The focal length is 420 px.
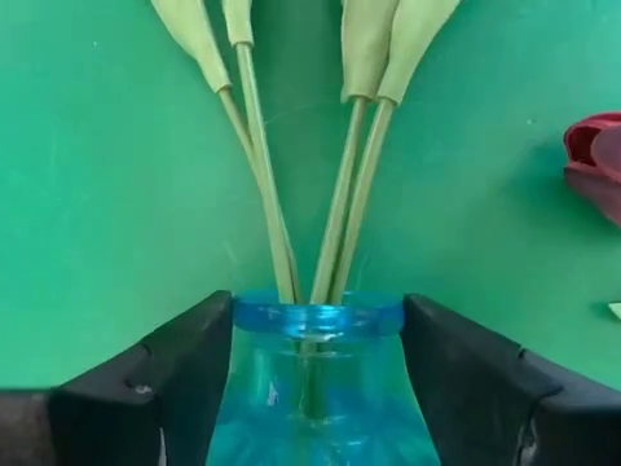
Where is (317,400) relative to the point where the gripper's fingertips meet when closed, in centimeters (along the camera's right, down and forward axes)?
(-0.1, 2.7, 0.7)

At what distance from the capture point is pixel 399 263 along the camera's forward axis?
147 millimetres

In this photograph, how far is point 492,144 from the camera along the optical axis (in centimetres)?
14.8

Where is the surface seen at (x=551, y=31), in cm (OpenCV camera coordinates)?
(8.2, -6.9, 14.9)

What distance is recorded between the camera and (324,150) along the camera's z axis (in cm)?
14.9

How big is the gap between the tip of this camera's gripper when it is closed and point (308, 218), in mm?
45

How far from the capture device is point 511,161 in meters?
0.147

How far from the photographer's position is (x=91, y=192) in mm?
151

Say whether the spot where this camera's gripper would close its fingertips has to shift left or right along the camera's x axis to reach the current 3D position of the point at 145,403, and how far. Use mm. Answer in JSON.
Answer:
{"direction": "left", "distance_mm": 24}

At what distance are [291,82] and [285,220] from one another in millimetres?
50

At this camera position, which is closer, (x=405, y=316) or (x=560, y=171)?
(x=405, y=316)

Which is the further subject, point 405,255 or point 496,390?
point 405,255

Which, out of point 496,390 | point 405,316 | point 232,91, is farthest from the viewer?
point 232,91

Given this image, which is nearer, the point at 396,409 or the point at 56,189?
the point at 396,409

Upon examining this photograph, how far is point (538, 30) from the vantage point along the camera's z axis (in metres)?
0.149

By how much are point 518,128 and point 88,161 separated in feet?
0.506

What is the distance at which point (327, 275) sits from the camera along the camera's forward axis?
0.395 feet

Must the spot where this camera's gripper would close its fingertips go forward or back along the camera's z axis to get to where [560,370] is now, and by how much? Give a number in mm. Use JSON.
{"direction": "back", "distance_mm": 42}

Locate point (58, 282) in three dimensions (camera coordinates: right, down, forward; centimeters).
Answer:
(-9.4, 1.9, 15.0)

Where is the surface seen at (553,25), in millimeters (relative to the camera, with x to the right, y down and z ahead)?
(83, -71, 149)

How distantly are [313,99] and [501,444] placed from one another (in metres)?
0.119

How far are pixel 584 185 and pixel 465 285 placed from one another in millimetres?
47

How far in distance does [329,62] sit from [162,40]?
0.206ft

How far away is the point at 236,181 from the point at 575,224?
0.382 ft

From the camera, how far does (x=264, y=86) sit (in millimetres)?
149

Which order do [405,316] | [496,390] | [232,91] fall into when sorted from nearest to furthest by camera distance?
[496,390] → [405,316] → [232,91]

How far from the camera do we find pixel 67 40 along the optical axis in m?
0.153
